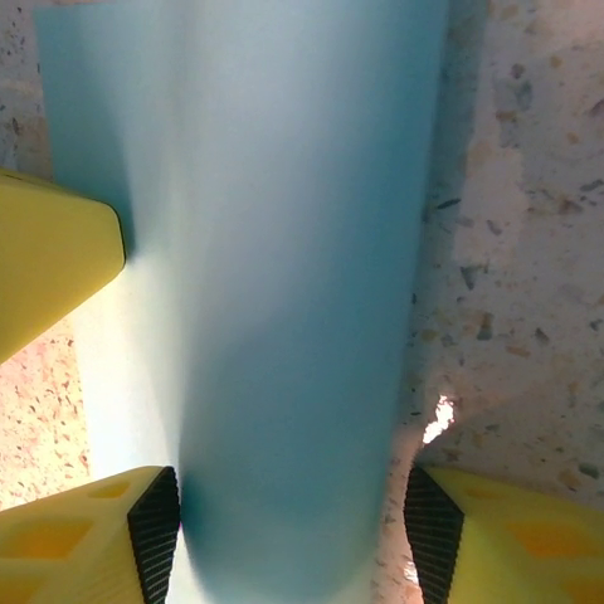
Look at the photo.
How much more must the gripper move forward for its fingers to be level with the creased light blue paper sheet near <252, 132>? 16 mm.
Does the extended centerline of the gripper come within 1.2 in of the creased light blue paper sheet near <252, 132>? No.
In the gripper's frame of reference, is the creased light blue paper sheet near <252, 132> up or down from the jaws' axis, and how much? Up by 62 mm.
